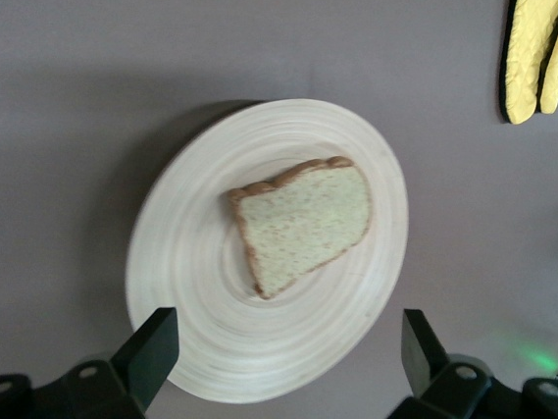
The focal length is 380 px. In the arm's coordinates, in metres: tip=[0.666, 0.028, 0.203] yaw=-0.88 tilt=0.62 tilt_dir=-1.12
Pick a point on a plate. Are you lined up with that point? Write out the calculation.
Plate: pixel (193, 242)
Going straight down, the gripper lands at: (175, 225)
Error right in the image: about 0.016 m
Error up in the image: about -0.021 m
Image right, in the arm's axes = (cos(yaw), sin(yaw)) = (cos(-0.88), sin(-0.88)) = (0.637, -0.771)
Image up, in the arm's axes = (-sin(yaw), cos(yaw)) = (0.771, 0.637)
Move = error right * image right + error up * image up = 0.016 * (0.637, -0.771) + (-0.021) * (0.771, 0.637) = (-0.006, -0.026) m
Goal = tip + move = (0.666, 0.028) + (-0.006, -0.026) = (0.660, 0.002) m
Length of the move = sqrt((-0.006)^2 + (-0.026)^2) = 0.027 m
Lined up (within 0.02 m)? 0.027 >= 0.02, so no
